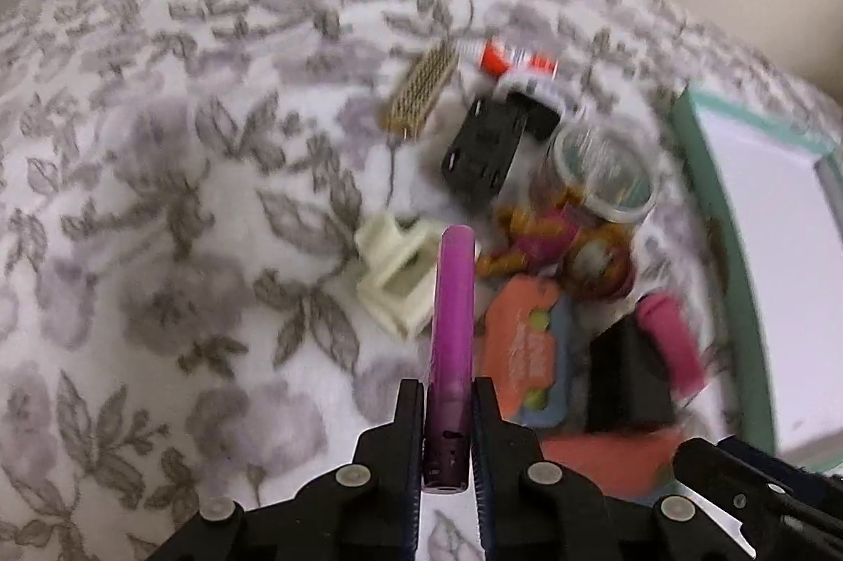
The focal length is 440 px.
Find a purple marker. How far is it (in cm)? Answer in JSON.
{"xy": [453, 331], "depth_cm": 11.3}
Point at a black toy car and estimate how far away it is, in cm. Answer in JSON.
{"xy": [484, 143], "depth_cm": 23.2}
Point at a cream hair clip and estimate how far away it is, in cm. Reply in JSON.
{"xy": [396, 268], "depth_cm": 19.6}
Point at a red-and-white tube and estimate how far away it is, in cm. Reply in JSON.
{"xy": [517, 60], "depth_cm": 27.3}
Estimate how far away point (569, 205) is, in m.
0.210
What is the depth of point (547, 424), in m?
0.181
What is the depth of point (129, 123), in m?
0.229
